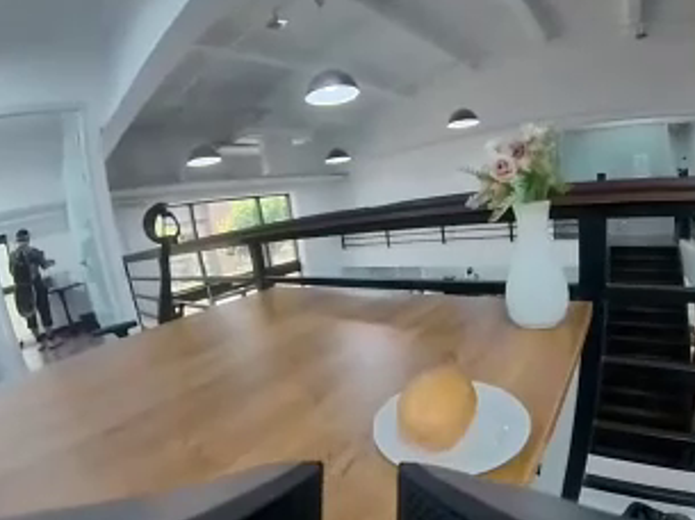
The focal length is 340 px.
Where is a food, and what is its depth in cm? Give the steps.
Location: (438, 404)
Edges: (408, 437), (467, 377)
Apparent size = sqrt((467 - 408)^2 + (437 - 377)^2) = 84 px
Actual size: about 7.8 cm
Depth = focal length * actual size / apparent size = 340 * 7.8 / 84 = 31.6 cm
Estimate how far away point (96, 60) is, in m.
2.292
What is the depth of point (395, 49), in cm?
431.4
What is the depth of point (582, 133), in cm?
416.1
